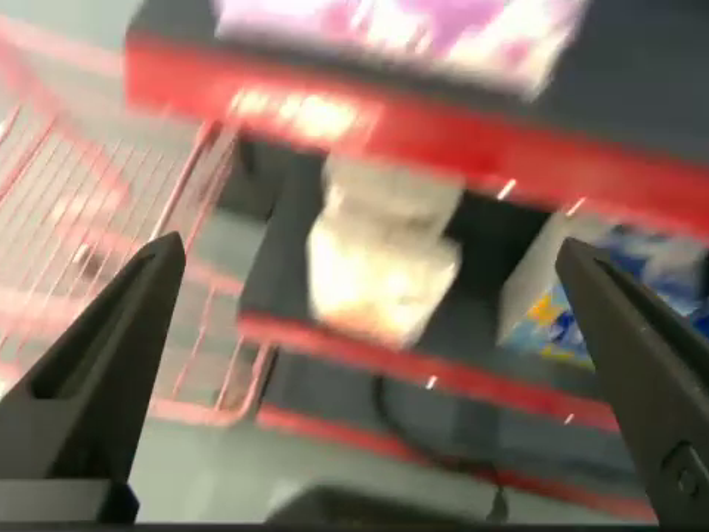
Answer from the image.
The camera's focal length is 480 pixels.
(1) The white pack at pixel (x=383, y=259) is how far from the camera? Don't use digits.
Solution: Fifty-five centimetres
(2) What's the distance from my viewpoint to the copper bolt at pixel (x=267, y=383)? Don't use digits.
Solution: No copper bolt visible
